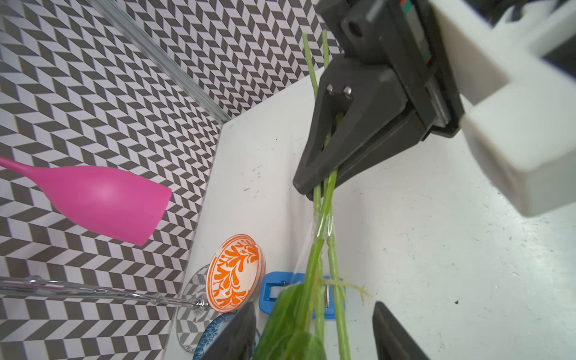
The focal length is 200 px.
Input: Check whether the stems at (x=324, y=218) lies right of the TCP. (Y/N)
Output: Y
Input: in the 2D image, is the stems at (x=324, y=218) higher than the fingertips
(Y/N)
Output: Y.
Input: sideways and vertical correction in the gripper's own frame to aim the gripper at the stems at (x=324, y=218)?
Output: It's 1.0 centimeters right and 2.5 centimeters up in the gripper's frame.
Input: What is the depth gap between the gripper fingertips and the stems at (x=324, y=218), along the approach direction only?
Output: The stems at (x=324, y=218) is 3.3 centimeters ahead.
